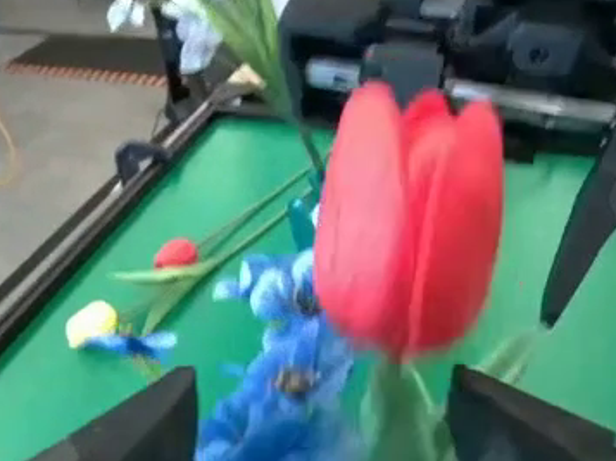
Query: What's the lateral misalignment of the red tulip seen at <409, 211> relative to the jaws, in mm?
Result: Right: 12 mm.
